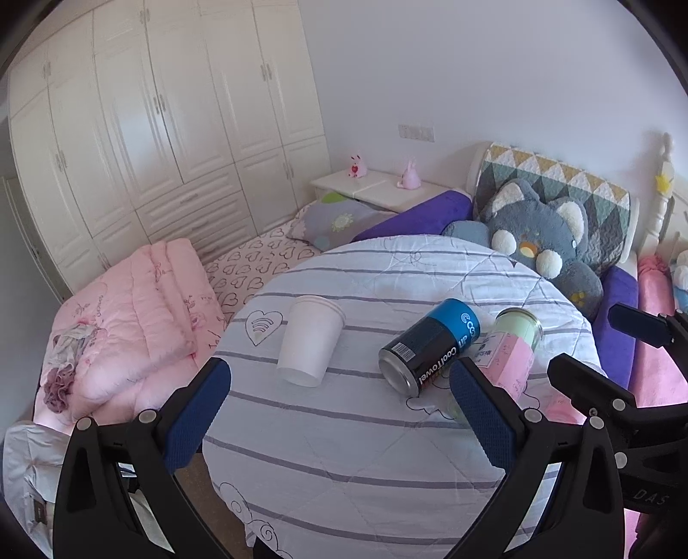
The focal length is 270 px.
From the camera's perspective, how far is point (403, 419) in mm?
249

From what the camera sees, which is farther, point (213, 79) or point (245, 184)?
point (245, 184)

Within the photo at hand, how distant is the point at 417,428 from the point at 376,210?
1.210 meters

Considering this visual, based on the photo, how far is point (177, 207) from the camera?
1.563 metres

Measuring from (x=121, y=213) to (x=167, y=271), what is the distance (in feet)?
2.851

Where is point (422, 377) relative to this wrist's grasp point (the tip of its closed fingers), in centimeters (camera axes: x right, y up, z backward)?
(8.4, -5.9, -11.1)

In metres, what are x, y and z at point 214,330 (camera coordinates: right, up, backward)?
(-0.402, -0.156, -0.787)

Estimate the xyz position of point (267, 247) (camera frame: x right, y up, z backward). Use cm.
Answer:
(-41.4, 21.0, -150.1)

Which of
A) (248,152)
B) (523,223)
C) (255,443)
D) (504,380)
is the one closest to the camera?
(504,380)

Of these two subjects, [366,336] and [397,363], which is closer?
[397,363]

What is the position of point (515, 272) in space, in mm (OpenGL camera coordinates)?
(309, 18, -388)

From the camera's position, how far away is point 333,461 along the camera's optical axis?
223 millimetres

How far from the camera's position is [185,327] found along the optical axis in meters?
0.743

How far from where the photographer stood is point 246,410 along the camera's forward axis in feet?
0.921

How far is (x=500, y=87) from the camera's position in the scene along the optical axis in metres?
0.762

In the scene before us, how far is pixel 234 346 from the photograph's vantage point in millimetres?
367

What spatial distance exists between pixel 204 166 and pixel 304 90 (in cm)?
98.0

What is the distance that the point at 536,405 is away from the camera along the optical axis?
0.216 m

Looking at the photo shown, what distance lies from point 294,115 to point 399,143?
899mm

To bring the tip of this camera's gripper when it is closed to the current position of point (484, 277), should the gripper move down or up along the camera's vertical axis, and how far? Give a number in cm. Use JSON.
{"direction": "up", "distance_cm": 4.5}

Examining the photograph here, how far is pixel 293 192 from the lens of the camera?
206.9 centimetres

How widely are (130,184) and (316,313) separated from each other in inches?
71.19

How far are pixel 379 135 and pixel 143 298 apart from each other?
1.613m

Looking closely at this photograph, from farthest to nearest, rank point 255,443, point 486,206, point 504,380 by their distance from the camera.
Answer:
point 486,206, point 255,443, point 504,380

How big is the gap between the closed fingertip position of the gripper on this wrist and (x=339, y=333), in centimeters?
20.3

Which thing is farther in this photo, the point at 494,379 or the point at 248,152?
the point at 248,152

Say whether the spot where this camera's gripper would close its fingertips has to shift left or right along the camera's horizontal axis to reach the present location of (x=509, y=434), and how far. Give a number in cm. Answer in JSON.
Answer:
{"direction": "right", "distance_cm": 5.2}
